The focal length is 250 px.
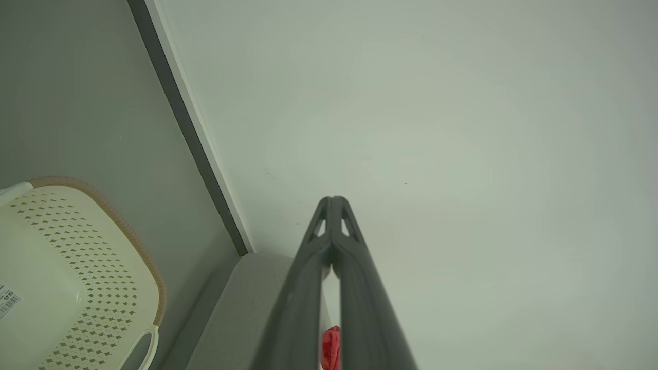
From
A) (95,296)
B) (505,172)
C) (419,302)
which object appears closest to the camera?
(95,296)

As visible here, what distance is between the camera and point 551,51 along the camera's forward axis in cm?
48.4

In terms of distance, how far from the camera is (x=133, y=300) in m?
0.416

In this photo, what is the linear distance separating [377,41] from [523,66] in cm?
31.3

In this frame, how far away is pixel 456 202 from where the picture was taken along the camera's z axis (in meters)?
0.710

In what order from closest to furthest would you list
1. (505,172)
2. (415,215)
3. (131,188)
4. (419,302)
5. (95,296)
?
(95,296) → (131,188) → (505,172) → (415,215) → (419,302)

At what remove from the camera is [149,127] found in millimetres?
577

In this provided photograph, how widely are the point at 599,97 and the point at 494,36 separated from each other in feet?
0.944

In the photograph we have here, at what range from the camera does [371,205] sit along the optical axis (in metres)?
0.744

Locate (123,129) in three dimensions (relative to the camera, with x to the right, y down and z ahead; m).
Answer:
(-0.448, -0.145, 0.511)

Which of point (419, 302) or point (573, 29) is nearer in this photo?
point (573, 29)

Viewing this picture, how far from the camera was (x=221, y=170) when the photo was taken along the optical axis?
2.371 ft

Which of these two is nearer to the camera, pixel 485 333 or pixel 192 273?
pixel 192 273

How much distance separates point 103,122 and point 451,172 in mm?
802

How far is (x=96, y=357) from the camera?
37.4 centimetres

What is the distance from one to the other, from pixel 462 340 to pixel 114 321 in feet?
4.005

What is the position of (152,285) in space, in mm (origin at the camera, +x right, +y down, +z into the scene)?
(-307, 153, 411)

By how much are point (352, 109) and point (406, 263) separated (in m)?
0.557

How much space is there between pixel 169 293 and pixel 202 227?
20.8 cm

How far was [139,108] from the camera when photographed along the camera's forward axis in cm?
55.3

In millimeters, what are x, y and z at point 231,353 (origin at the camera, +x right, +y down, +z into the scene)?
(-229, 360, 554)

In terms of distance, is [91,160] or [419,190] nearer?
[91,160]

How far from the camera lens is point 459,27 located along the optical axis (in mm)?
484
